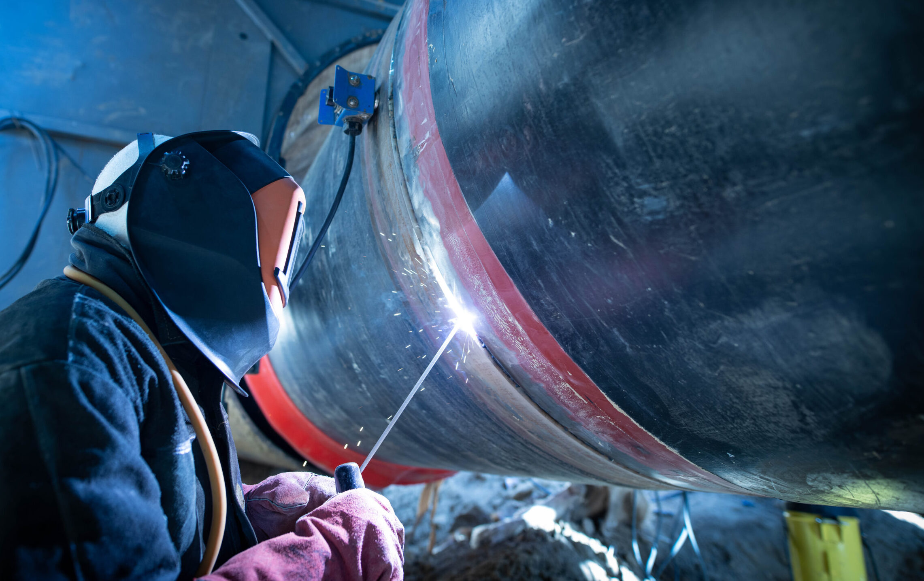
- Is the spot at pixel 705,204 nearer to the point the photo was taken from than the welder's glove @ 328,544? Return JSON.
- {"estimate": true}
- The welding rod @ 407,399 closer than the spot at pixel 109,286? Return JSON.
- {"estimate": false}
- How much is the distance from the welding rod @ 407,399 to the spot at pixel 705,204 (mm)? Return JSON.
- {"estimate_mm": 545}
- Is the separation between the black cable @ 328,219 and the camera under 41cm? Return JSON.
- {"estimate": false}
